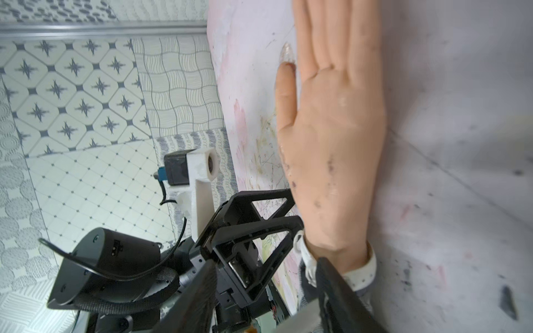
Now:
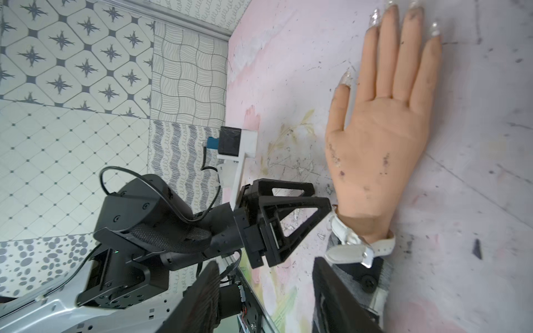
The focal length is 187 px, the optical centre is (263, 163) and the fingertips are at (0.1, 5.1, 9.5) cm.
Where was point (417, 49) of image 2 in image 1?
out of view
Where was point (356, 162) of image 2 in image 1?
[303, 169]
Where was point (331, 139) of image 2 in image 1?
[280, 139]
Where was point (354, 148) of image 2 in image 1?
[300, 150]
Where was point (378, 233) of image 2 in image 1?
[351, 260]
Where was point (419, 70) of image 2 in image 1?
[351, 19]
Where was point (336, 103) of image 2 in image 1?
[279, 90]
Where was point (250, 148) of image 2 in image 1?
[200, 173]
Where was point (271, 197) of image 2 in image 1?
[229, 230]
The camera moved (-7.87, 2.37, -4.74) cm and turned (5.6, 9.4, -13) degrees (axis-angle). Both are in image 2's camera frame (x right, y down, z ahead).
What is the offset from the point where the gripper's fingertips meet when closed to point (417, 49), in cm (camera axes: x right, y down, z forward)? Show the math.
Match in image 1: out of view, so can't triangulate
Depth by eye: about 14.9 cm
Right of the camera: about 12.3 cm
Down from the camera: about -8.5 cm
From the fingertips = (right, down, depth) - fingertips = (12.3, -8.5, 14.9) - (0.1, 5.1, 9.5) = (12.2, -13.6, 5.4) cm
Between the fingers? no
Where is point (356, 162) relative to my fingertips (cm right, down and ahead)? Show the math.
Match in image 1: (303, 169)
Lens distortion: small
With the camera's turn undone = (303, 169) rotated by (-5.6, -9.4, 13) degrees = (268, 192)
Shift in x = 268 - 356 = -88 px
Pixels from centre = 268 - 263 = 5 px
Depth = (focal length * move right - pixels from centre * move ahead) / shift = (187 * (-7.87) - 5 * (-4.74)) / (-88) = (-1471.69 - (-23.7)) / (-88) = -1447.99 / (-88) = 16.5 cm
Right of the camera = (x - centre x) * depth / focal length = (356 - 263) * 16.5 / 187 = 8.2 cm
Down from the camera = (y - centre y) * depth / focal length = (162 - 163) * 16.5 / 187 = -0.1 cm
From the fingertips = (right, down, depth) - fingertips = (8.2, -0.1, 16.5) - (0.1, 5.1, 9.5) = (8.1, -5.2, 7.0) cm
Between the fingers? no
